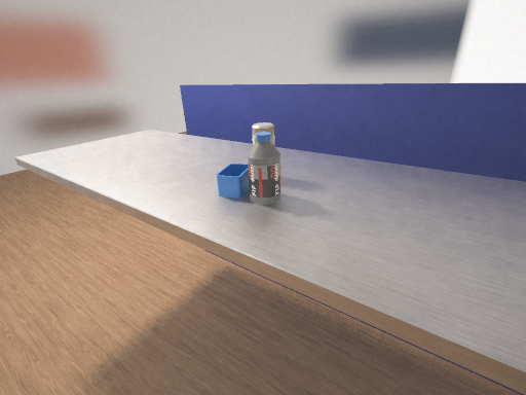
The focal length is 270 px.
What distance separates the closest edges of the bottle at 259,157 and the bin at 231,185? 1.5 centimetres
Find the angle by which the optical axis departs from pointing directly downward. 65 degrees
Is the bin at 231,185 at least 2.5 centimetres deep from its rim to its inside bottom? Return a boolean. True
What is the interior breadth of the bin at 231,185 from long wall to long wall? 4.9 centimetres
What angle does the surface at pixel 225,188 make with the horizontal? 90 degrees
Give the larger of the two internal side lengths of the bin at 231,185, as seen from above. 7.9 centimetres
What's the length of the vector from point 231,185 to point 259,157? 9.8 centimetres
